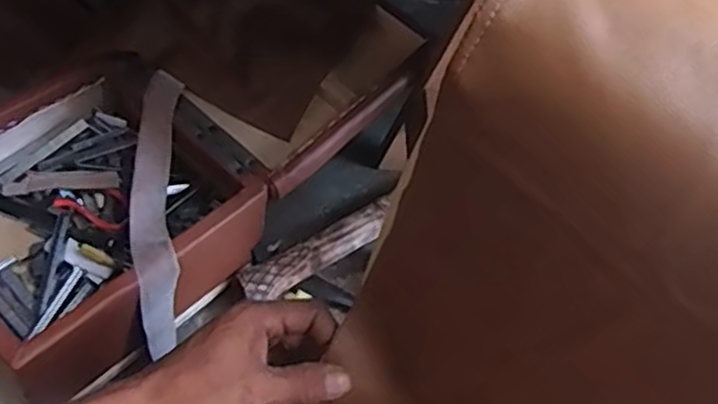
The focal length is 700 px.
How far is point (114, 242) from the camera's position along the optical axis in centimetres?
71.4

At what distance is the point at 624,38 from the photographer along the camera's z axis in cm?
28.8

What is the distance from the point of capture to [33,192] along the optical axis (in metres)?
0.743

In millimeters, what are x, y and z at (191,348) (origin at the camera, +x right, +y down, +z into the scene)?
(-101, 88, 416)

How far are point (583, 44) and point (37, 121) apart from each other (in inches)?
25.91

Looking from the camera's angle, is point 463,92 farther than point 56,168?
No

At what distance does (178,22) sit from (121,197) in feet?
0.700

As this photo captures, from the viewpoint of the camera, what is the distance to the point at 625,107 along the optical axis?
0.924ft

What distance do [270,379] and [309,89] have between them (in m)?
0.455

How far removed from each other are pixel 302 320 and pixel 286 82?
0.426 m

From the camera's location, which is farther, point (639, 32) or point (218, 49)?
point (218, 49)

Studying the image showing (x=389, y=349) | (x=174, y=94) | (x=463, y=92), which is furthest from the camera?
(x=174, y=94)

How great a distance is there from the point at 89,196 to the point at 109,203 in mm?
24

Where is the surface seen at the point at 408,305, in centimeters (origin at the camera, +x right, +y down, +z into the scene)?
(2.8, 5.9, 40.1)

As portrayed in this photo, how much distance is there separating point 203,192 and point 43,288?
0.635 ft

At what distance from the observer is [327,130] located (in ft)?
2.519

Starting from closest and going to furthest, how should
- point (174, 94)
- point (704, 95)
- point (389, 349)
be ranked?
point (704, 95)
point (389, 349)
point (174, 94)

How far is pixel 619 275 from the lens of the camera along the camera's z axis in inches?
11.94

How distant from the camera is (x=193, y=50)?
0.813 m

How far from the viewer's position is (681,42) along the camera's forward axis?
28.6cm

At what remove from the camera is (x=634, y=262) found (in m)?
0.297

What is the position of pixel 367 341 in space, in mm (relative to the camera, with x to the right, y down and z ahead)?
(5, 87, 438)

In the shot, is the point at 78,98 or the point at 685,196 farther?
the point at 78,98
